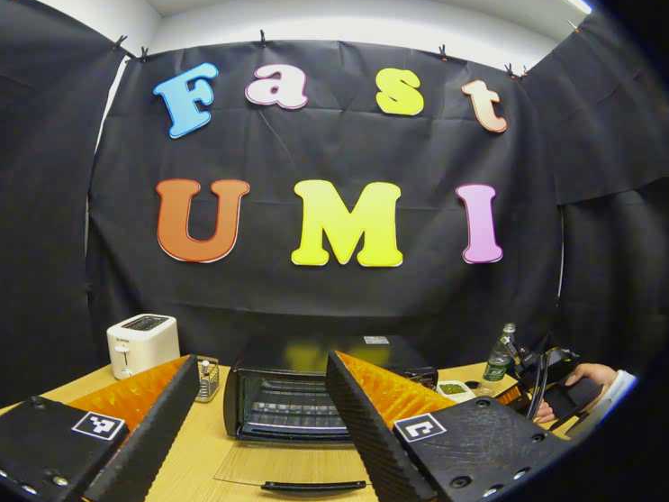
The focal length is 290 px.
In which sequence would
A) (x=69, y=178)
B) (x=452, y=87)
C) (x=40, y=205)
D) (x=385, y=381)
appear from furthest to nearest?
(x=452, y=87), (x=69, y=178), (x=40, y=205), (x=385, y=381)

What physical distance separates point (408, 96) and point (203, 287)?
3.547 feet

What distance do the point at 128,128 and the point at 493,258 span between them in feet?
4.795

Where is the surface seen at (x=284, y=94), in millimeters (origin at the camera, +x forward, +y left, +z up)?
(865, 149, 626)

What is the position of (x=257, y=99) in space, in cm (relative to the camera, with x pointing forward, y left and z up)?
(85.0, 24.1, 60.1)

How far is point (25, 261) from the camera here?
515mm

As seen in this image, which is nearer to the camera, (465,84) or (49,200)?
(49,200)

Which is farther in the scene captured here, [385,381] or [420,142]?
[420,142]

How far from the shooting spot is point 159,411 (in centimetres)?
7.7

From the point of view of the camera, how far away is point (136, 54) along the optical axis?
0.861 m

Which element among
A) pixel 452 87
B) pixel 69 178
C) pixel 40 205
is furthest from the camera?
pixel 452 87

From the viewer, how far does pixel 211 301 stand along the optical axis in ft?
2.699

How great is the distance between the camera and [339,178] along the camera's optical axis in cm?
90.1

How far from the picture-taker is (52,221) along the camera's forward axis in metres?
0.620

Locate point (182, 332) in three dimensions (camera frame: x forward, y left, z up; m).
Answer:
(0.800, 0.474, -0.309)

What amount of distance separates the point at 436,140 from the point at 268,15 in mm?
1040

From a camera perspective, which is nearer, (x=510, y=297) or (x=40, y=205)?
(x=40, y=205)

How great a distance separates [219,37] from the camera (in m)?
0.924

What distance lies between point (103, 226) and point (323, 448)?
40.01 inches

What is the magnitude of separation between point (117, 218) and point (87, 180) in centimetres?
24.2

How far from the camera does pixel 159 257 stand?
80.2 centimetres

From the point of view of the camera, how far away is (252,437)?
39.6 centimetres

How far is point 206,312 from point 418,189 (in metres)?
0.827
